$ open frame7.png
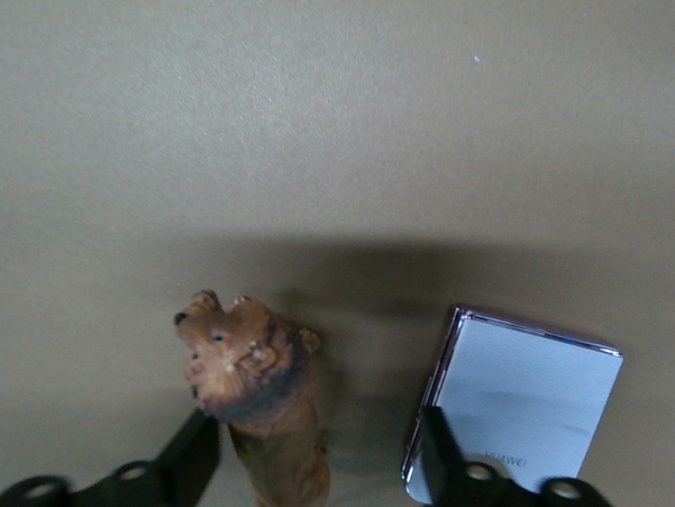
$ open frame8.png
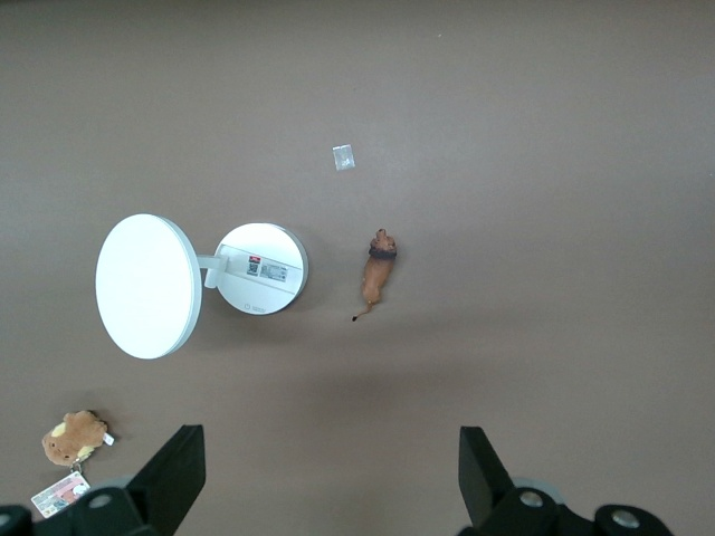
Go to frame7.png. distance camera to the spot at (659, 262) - 18 centimeters
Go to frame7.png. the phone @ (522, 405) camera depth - 18 centimeters
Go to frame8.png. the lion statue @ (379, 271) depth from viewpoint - 52 centimeters
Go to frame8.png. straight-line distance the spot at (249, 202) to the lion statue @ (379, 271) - 20 centimeters
